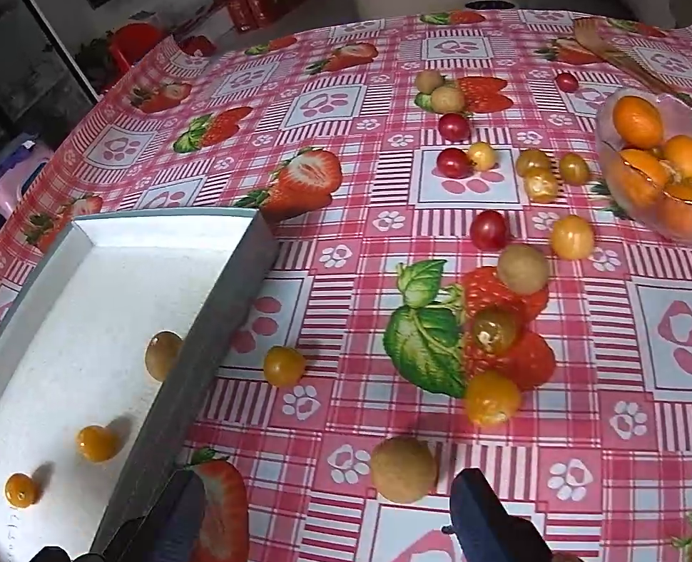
**Compute the depth of the spot at pixel [622, 249] in camera coordinates.
1) 0.22 meters
2) 0.11 meters**
1)

**Compute the depth of the spot at pixel [257, 334] in camera coordinates.
1) 0.48 meters
2) 0.24 meters**
2)

**Compute the depth of the spot at pixel [472, 125] in camera coordinates.
1) 0.08 meters
2) 0.32 meters
3) 0.16 meters**
2)

**Compute the depth of the spot at pixel [7, 212] in camera coordinates.
1) 4.89 meters
2) 10.23 meters
3) 2.34 meters
4) 1.12 meters**
4)

**Compute the depth of the spot at pixel [559, 186] in camera coordinates.
1) 0.06 meters
2) 0.10 meters
3) 0.26 meters
4) 0.16 meters**
3)

